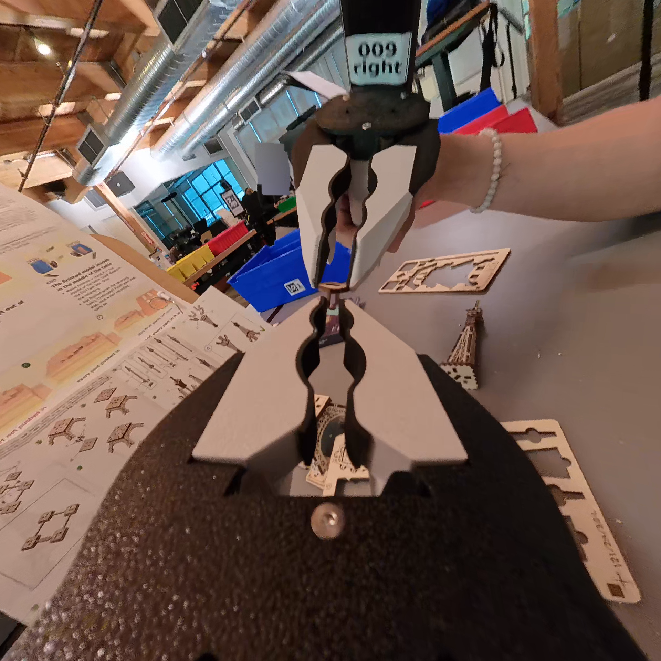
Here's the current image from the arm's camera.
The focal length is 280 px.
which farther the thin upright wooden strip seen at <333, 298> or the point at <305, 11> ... The point at <305, 11>.
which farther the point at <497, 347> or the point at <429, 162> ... The point at <497, 347>.
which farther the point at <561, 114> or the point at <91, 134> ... The point at <91, 134>.
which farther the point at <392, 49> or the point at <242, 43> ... The point at <242, 43>.
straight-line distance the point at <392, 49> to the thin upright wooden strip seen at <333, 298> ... 0.16 meters.
